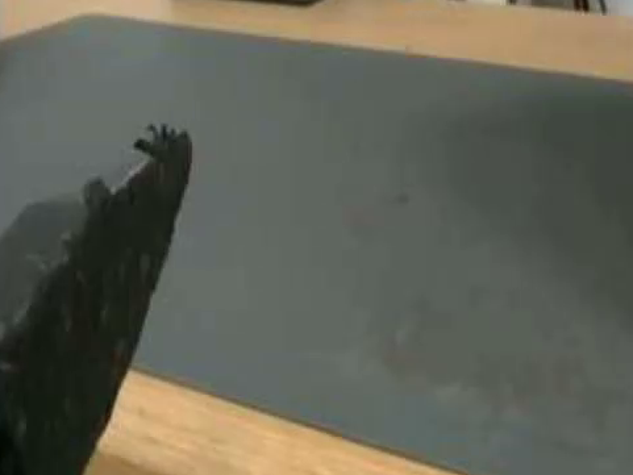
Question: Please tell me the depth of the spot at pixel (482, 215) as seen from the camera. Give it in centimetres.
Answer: Roughly 34.9 centimetres

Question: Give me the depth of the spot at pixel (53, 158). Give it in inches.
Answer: Roughly 17.1 inches

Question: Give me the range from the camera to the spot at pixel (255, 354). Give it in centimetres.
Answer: Roughly 27.6 centimetres

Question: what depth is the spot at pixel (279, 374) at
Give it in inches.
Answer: Roughly 10.4 inches

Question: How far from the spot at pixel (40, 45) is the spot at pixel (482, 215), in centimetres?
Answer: Roughly 47.9 centimetres

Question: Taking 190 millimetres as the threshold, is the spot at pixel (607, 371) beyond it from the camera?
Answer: Yes

